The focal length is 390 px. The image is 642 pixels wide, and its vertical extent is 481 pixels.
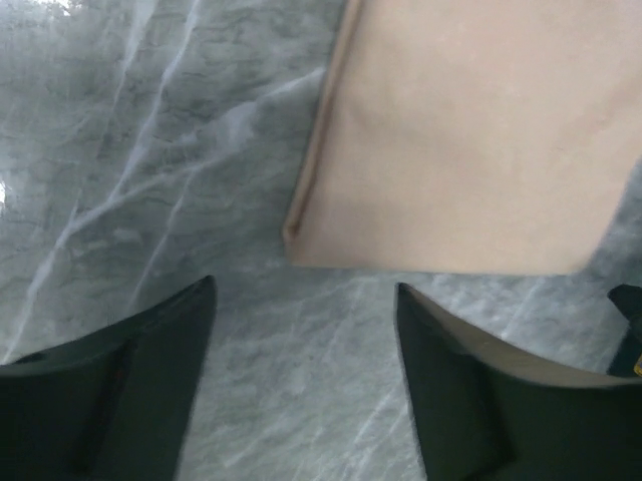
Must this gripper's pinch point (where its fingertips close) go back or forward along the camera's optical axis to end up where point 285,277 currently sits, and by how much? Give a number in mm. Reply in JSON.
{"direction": "forward", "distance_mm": 28}

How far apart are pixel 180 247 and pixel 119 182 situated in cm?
3.1

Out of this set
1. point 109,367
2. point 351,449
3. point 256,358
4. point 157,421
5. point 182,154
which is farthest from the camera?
point 351,449

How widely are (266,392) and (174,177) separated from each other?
0.118 m

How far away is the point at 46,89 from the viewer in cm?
11.1

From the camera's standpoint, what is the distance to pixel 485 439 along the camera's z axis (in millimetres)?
69

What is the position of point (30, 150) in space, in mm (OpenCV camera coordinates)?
(-85, -27, 115)

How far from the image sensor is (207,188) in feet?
0.475

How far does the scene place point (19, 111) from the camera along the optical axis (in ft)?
0.361

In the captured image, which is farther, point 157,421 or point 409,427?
point 409,427

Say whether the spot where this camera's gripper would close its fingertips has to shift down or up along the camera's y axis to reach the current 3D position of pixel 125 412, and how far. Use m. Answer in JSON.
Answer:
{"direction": "down", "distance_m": 0.019}

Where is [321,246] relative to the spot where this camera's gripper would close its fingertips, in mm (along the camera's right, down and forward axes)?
(7, -16, 13)

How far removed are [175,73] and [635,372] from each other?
20.72 inches

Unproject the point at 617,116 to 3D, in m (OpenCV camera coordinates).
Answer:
(0.177, -0.075, 0.230)

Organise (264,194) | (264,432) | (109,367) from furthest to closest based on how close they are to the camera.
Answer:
(264,432) → (264,194) → (109,367)

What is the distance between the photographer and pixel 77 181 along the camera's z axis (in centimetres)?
12.3

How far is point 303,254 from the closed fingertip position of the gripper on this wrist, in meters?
0.018

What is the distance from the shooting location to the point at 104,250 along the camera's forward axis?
0.135m

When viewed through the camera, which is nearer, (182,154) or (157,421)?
(157,421)

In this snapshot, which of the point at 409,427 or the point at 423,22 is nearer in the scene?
the point at 423,22

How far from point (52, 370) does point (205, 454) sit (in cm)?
15.4

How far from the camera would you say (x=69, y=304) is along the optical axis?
0.447ft

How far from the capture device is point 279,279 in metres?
0.176

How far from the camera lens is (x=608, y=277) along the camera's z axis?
354 mm

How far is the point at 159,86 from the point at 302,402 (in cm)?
16.9

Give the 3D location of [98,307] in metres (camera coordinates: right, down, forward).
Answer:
(-0.080, 0.023, 0.141)

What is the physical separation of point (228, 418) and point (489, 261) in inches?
6.37
